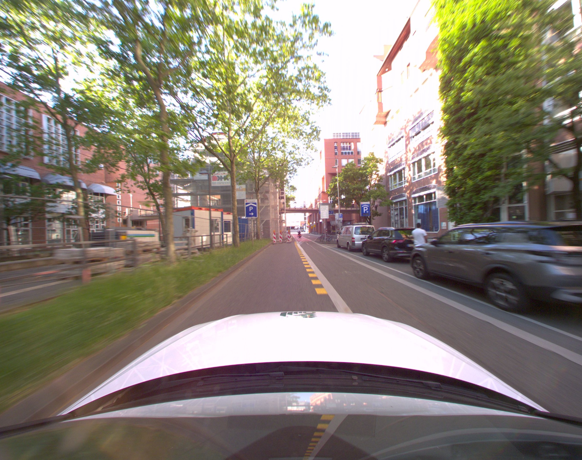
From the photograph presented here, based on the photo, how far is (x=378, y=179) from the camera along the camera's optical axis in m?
26.4

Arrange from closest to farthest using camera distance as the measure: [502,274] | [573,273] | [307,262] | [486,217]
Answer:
[573,273], [502,274], [307,262], [486,217]

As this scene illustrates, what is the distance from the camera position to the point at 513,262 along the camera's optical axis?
3.85 m

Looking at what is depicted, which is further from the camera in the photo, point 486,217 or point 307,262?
point 486,217

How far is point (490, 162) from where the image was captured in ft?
38.0

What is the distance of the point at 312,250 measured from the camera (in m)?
16.8

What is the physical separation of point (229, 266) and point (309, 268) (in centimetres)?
319

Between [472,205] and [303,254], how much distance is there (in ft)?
34.8

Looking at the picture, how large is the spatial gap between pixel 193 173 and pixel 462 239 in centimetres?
827

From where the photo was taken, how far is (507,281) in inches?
156

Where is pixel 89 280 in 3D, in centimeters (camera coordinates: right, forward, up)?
(-523, 554, -130)

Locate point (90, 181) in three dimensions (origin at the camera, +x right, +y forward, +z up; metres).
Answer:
(-30.56, 32.54, 6.94)

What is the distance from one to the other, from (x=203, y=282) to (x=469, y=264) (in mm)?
6505

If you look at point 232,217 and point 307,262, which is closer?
point 307,262

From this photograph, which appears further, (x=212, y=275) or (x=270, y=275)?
(x=270, y=275)

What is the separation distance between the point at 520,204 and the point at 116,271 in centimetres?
1736

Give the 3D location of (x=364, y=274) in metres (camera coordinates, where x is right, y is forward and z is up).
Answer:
(2.37, 7.42, -1.55)

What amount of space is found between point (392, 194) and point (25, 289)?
29.3 m

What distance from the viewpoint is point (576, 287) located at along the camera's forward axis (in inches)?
133

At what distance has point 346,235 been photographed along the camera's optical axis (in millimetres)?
16346

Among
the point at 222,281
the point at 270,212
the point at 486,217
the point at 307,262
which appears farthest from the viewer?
the point at 270,212

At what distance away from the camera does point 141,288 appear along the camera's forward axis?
4.51 metres

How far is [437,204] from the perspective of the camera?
16.9 m
